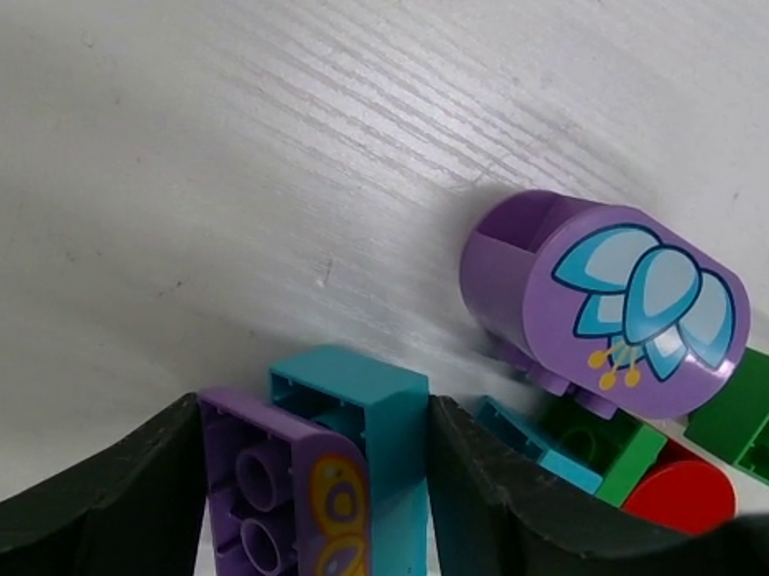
If only the right half of the picture were kept, would the purple half-round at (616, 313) be cropped out?
no
Should the camera pan left to bring the purple half-round to the centre of the shot?
no
